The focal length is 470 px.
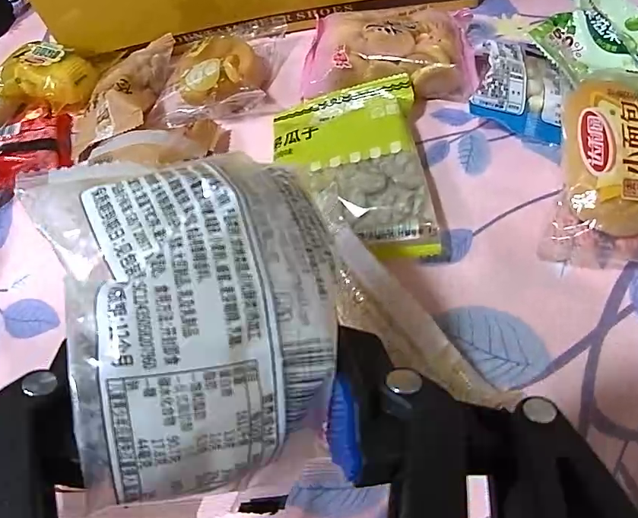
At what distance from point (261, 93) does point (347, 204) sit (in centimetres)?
9.3

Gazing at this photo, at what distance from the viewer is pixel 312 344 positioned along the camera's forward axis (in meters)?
0.093

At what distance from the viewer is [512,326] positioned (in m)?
0.183

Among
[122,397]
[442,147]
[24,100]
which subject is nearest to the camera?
[122,397]

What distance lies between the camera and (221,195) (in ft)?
0.328

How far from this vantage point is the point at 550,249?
0.196 meters

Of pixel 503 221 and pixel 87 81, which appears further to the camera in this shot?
pixel 87 81

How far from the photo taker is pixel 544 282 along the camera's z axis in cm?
18.9

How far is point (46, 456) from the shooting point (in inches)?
2.52

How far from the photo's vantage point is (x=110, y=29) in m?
0.291

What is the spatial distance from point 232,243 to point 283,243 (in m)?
0.012

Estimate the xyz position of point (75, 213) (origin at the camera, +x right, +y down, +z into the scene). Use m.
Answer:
(-0.051, -0.009, 0.090)

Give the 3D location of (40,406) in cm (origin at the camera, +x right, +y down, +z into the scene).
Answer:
(-4.8, 2.9, 7.1)

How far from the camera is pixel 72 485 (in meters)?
0.071

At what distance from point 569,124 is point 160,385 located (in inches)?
7.53

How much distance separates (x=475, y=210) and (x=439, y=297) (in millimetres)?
47

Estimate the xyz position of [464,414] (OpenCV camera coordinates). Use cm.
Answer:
(2.7, 2.9, 8.0)

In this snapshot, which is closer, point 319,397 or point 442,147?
point 319,397

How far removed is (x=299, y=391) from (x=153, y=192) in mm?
52

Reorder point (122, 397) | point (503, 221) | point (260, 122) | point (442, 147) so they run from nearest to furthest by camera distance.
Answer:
point (122, 397) → point (503, 221) → point (442, 147) → point (260, 122)

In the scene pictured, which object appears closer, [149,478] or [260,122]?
[149,478]

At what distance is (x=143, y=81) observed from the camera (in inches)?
11.02

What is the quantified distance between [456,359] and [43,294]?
216 mm
